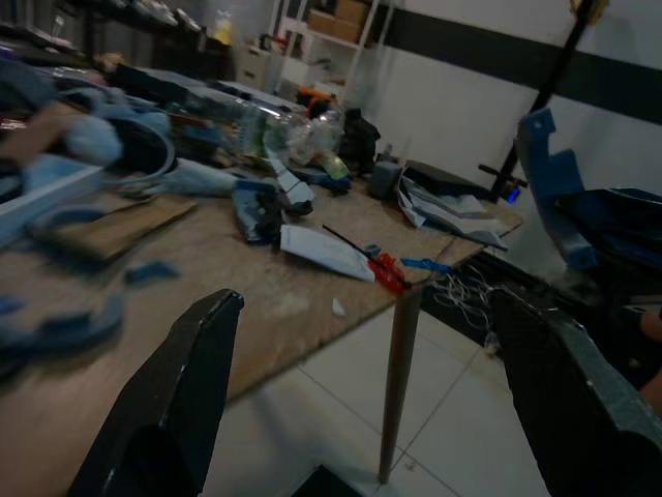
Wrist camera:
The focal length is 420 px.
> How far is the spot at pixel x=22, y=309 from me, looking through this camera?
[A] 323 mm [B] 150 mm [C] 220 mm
C
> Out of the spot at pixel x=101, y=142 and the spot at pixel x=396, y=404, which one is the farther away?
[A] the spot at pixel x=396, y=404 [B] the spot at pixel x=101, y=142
A
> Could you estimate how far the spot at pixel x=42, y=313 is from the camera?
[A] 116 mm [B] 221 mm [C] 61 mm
B
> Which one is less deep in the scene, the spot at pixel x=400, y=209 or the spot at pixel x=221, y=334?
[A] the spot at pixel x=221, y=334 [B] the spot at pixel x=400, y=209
A
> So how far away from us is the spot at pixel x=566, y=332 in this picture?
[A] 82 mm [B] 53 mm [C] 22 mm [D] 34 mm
A
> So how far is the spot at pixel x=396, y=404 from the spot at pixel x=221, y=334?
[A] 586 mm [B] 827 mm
B
